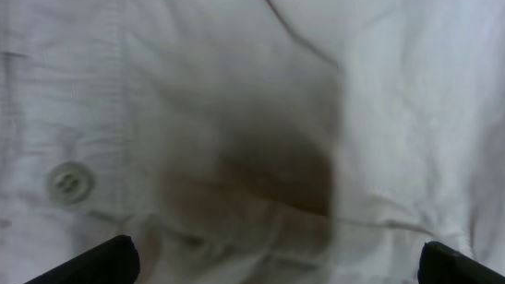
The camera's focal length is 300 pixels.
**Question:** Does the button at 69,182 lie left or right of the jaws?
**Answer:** For the button at 69,182, it's left.

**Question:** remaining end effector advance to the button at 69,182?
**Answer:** 0.044 m or so.

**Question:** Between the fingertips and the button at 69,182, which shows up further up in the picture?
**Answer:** In the picture, the button at 69,182 appears further up.

